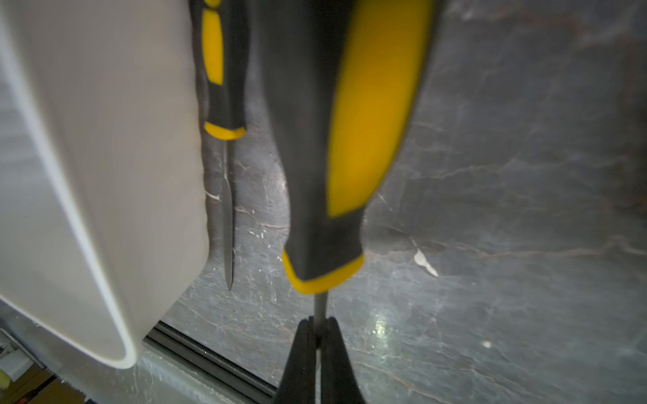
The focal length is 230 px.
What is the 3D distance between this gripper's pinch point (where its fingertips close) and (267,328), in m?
0.101

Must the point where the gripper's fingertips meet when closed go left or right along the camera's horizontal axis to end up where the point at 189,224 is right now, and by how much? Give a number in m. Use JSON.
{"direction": "left", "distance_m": 0.069}

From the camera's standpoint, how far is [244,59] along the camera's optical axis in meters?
0.093

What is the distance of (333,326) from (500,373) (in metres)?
0.108

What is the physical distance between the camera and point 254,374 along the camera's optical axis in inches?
8.55

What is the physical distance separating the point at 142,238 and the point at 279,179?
6.2cm

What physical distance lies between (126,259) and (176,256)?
3.1 centimetres

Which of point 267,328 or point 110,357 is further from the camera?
point 267,328

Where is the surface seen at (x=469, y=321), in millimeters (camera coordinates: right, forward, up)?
(78, 115, -57)

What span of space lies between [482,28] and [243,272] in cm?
16.7

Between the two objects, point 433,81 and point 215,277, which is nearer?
point 433,81

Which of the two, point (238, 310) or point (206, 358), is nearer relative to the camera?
point (238, 310)

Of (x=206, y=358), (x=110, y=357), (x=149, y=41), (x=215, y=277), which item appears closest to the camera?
(x=149, y=41)

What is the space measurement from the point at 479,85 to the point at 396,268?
8.1 centimetres

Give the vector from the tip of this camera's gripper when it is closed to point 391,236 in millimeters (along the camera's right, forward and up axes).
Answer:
(36, 15, 35)

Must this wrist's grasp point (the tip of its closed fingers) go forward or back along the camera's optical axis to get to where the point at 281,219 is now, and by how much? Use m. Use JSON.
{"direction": "forward", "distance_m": 0.032}

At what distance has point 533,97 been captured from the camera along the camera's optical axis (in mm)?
73

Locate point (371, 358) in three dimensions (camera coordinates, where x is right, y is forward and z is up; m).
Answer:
(0.037, 0.151, -0.098)

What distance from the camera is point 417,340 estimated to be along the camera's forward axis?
13.2 centimetres

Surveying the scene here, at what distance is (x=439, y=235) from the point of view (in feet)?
0.335

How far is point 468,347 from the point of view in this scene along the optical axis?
12.2cm

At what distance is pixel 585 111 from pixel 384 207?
0.228 ft

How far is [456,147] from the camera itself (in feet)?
0.282

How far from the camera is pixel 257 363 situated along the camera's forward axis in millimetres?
206

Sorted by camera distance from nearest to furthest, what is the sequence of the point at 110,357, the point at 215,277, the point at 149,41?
the point at 149,41
the point at 110,357
the point at 215,277

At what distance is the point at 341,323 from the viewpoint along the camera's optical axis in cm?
14.7

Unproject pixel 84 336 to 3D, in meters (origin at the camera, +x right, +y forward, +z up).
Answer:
(-0.121, 0.117, -0.066)
